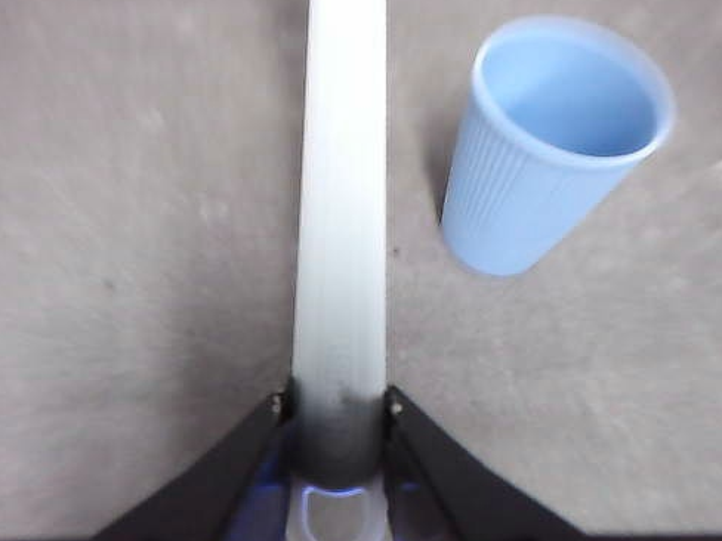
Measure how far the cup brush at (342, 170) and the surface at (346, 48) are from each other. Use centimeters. roughly 2.9 centimeters
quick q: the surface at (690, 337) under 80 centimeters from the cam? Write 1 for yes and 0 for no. 1
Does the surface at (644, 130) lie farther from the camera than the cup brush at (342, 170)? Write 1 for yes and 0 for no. 1
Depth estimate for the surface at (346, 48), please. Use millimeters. roughly 139 millimeters
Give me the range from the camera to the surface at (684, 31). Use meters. roughly 0.506 meters
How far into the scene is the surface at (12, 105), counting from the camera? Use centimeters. roughly 37.2 centimeters
